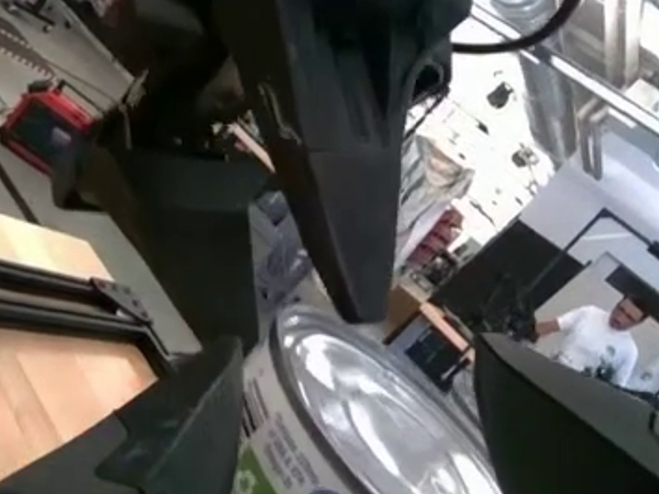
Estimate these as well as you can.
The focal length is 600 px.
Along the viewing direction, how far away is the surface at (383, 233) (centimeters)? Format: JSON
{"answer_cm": 14.7}
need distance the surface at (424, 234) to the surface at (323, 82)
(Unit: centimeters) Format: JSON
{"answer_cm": 492.5}
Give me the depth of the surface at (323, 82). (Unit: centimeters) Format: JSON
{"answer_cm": 14.0}
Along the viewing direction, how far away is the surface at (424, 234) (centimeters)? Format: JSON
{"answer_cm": 500.6}
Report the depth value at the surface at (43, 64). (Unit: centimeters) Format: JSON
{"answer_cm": 399.4}
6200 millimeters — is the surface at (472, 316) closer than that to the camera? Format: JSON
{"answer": true}
